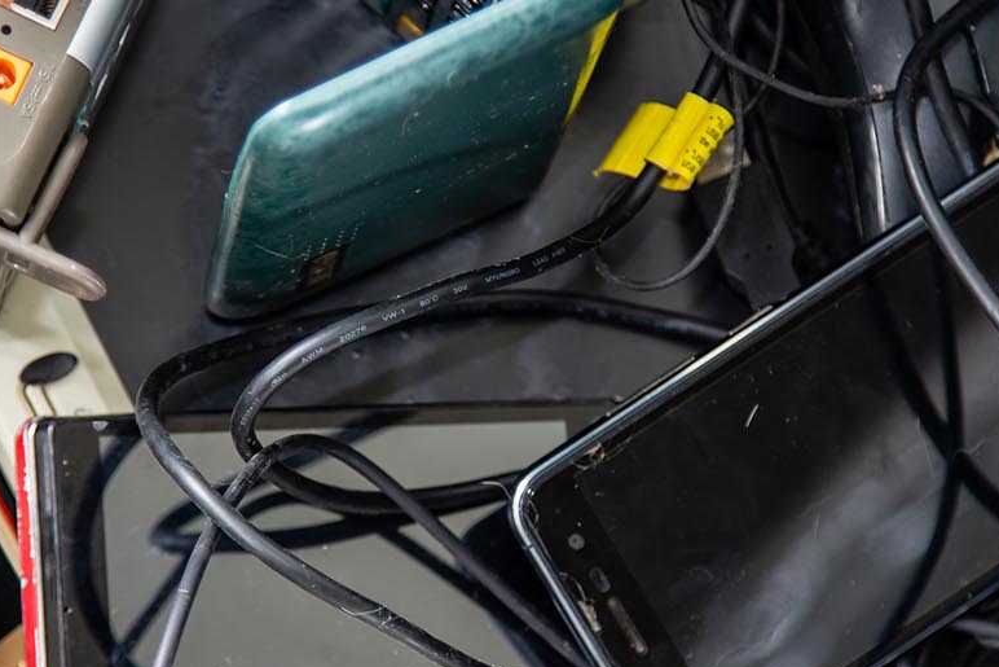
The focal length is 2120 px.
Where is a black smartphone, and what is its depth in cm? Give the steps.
Location: (252, 608)
Edge pixels: (26, 592), (523, 553)
Size in the image = √((523 − 26)² + (592 − 553)²) = 499 px
Physical size ≈ 10.5 cm
Distance from the camera = focal length × physical size ÷ size in the image = 2120 × 10.5 ÷ 499 = 44.6 cm
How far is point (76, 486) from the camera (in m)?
0.45
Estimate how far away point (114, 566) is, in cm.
44.4
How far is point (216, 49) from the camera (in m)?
0.49
